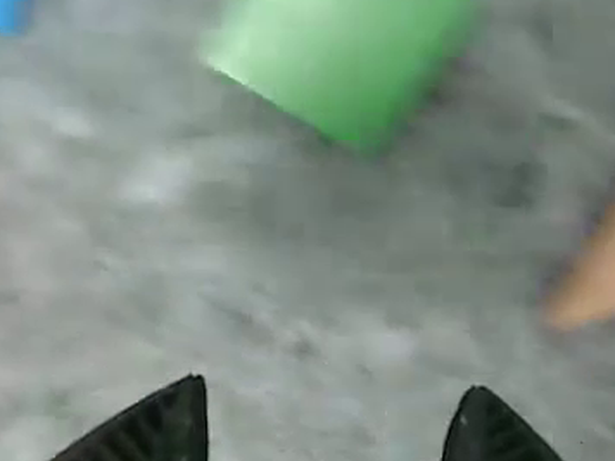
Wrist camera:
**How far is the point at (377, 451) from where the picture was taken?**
The point at (377, 451) sits about 16.0 cm away.

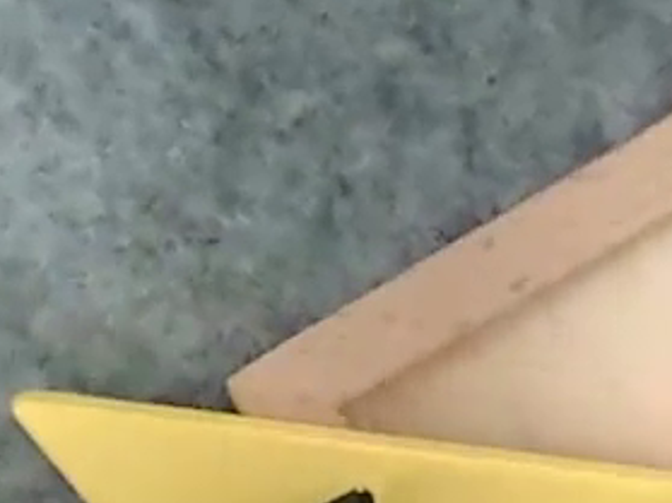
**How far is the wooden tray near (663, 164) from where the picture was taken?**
The wooden tray near (663, 164) sits about 12.7 cm away.

